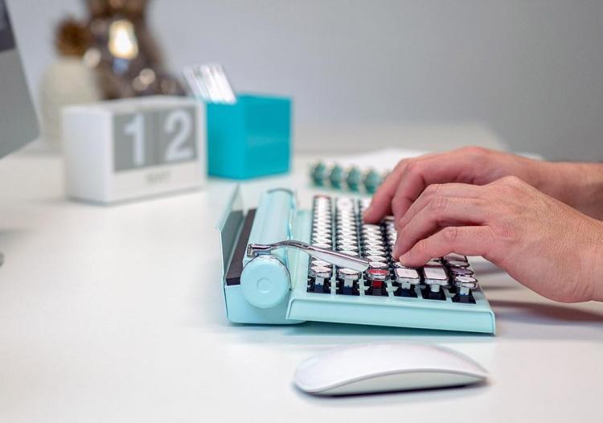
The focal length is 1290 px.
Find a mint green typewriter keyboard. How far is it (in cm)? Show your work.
Position in the image: (330, 283)
Opposite edges: (223, 244), (489, 305)
Size in pixels = √((489 − 223)² + (305 − 244)²) = 273 px
Actual size ≈ 19.2 cm
Depth = focal length × actual size ÷ size in pixels = 1290 × 19.2 ÷ 273 = 90.7 cm
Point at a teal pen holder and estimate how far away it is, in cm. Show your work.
Position in the image: (249, 137)
Opposite edges: (207, 163), (290, 110)
Size in pixels = √((290 − 207)² + (163 − 110)²) = 98 px
Actual size ≈ 10.8 cm
Depth = focal length × actual size ÷ size in pixels = 1290 × 10.8 ÷ 98 = 142.2 cm
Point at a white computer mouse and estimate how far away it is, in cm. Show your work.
Position in the image: (386, 368)
Opposite edges: (296, 373), (481, 367)
Size in pixels = √((481 − 296)² + (373 − 367)²) = 185 px
Actual size ≈ 11.6 cm
Depth = focal length × actual size ÷ size in pixels = 1290 × 11.6 ÷ 185 = 80.9 cm
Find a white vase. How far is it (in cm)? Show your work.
Position in the image: (64, 93)
Opposite edges: (43, 138), (80, 59)
Size in pixels = √((80 − 43)² + (138 − 59)²) = 87 px
Actual size ≈ 10.8 cm
Depth = focal length × actual size ÷ size in pixels = 1290 × 10.8 ÷ 87 = 160.1 cm
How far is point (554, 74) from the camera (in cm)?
157.1
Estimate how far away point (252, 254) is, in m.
0.910
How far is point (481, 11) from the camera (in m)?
1.641
